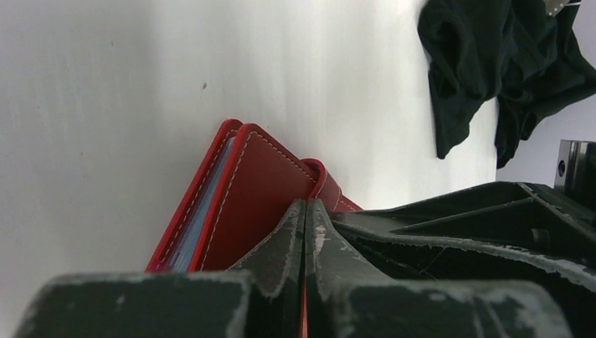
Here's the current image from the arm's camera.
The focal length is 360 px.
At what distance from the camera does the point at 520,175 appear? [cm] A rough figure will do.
The camera is 55 cm from the point at 520,175.
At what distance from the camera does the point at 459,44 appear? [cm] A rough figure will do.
The camera is 27 cm from the point at 459,44.
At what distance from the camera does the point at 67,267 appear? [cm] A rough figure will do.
The camera is 10 cm from the point at 67,267.
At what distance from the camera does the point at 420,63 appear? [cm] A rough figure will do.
The camera is 27 cm from the point at 420,63.
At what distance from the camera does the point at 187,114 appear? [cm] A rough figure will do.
The camera is 13 cm from the point at 187,114.
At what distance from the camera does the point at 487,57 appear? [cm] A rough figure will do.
The camera is 30 cm from the point at 487,57.
